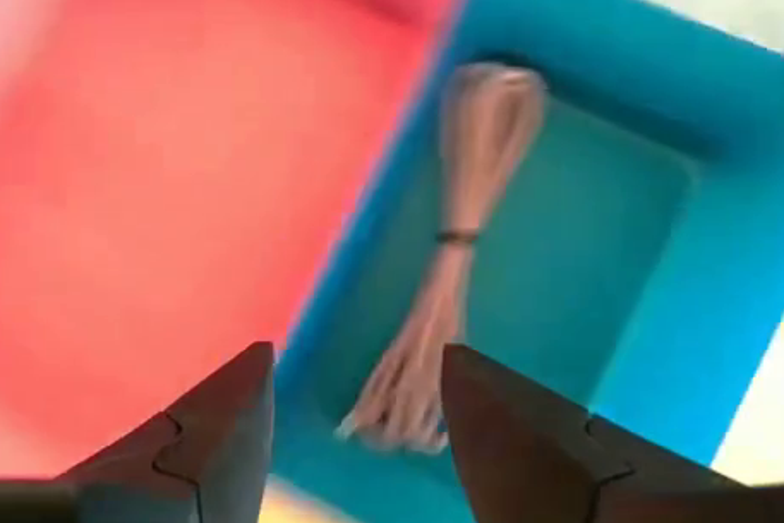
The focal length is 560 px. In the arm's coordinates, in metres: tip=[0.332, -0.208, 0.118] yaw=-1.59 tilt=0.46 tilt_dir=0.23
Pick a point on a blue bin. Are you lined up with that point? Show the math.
Blue bin: pixel (726, 223)
Going straight down, the gripper lands at: (372, 340)
Gap right in the image ~ 0.138 m
Gap up in the image ~ 0.047 m
Image right, in the arm's axes = (cos(yaw), sin(yaw)) = (cos(-1.59), sin(-1.59)) = (-0.019, -1.000)
Image up, in the arm's axes = (-sin(yaw), cos(yaw)) = (1.000, -0.019)
Move = gap right * image right + gap up * image up = 0.138 * (-0.019, -1.000) + 0.047 * (1.000, -0.019) = (0.044, -0.139) m
Goal = tip + move = (0.332, -0.208) + (0.044, -0.139) = (0.376, -0.347) m
Distance to move = sqrt(0.044**2 + (-0.139)**2) = 0.146 m
Lined up (within 0.02 m)? 0.146 >= 0.02, so no
